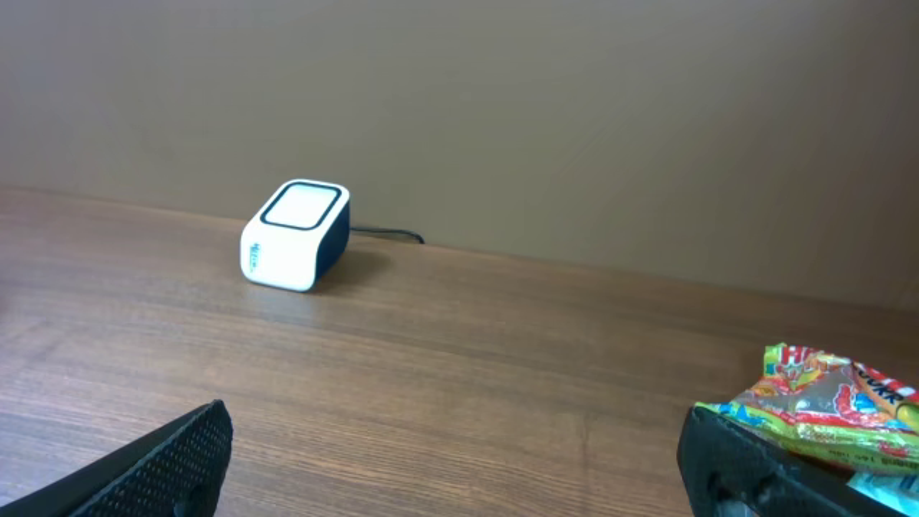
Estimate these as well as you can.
the packet at [834, 411] z-depth: 31.7 centimetres
the packet at [834, 411] horizontal side vs hand: Right
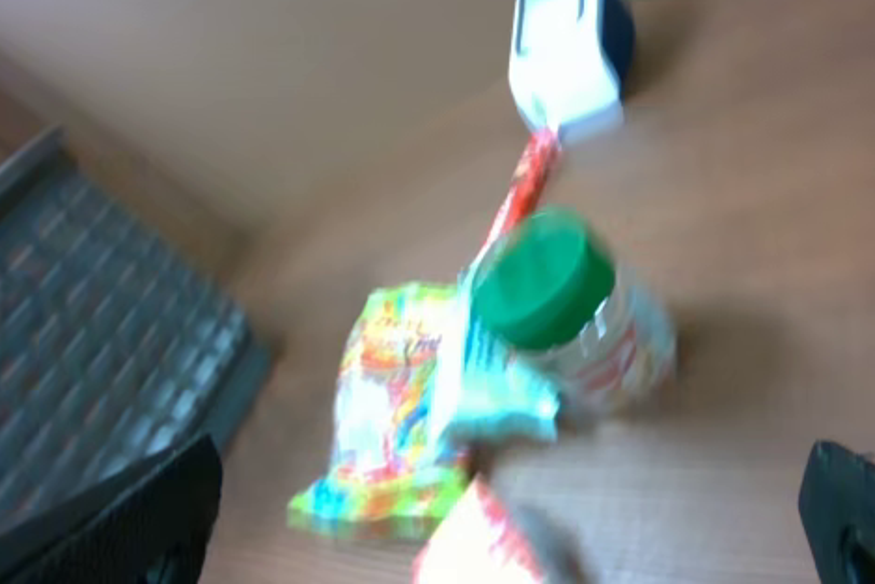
the jar z-depth: 24.0 centimetres
the jar horizontal side vs hand: Right
